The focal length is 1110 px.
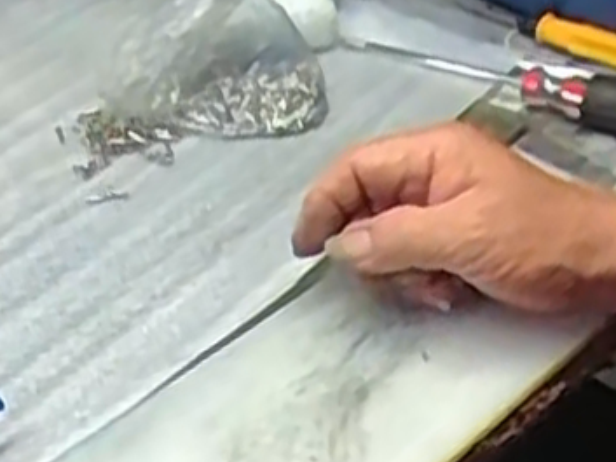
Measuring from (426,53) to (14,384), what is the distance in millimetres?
277

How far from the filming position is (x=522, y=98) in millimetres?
545

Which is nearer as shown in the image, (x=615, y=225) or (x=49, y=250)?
(x=615, y=225)

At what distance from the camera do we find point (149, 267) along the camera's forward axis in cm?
46.1

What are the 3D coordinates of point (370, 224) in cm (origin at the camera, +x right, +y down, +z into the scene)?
(2.2, -0.2, 39.9)

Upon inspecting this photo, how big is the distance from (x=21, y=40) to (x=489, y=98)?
237 millimetres

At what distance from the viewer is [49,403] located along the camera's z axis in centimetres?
40.6

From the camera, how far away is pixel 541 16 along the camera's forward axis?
0.586 metres

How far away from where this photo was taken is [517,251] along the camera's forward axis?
0.378 meters

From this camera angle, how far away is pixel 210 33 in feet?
1.680

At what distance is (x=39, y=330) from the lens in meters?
0.436

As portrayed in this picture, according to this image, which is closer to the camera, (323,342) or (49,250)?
(323,342)

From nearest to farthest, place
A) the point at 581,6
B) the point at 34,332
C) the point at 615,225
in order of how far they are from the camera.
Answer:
the point at 615,225 → the point at 34,332 → the point at 581,6

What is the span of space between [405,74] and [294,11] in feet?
0.207

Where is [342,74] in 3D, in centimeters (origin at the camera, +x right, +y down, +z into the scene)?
(1.7, -7.7, 55.0)

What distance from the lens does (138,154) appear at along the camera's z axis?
20.21 inches

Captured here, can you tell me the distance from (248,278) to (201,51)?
0.124 m

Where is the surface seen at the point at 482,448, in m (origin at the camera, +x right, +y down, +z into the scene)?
(0.062, 0.078, 0.396)

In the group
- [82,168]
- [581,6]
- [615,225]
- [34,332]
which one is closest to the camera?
[615,225]

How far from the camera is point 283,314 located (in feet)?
1.405

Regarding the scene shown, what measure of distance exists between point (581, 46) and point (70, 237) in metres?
0.267

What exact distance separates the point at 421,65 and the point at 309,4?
0.064m

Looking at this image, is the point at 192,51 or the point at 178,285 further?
the point at 192,51
